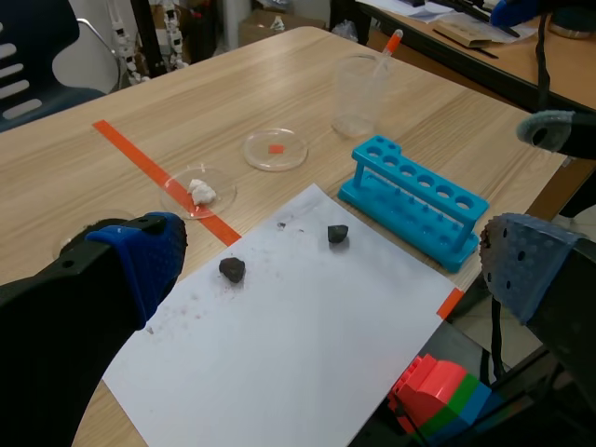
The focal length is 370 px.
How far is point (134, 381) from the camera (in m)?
0.30
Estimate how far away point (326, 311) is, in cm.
35.2
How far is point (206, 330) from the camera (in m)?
0.33
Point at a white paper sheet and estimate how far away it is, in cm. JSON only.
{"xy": [307, 326], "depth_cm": 34.1}
